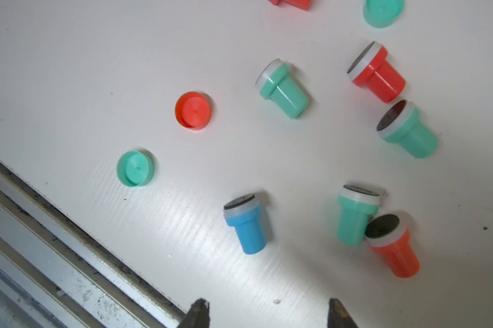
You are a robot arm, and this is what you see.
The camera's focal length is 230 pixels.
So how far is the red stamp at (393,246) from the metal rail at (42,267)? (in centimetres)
~27.5 cm

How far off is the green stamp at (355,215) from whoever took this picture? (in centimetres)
~14.8 cm

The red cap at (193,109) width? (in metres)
~0.028 m

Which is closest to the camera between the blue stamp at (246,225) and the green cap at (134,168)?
the blue stamp

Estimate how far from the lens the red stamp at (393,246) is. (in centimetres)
~14.6 cm

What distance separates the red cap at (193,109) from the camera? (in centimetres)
~18.2 cm

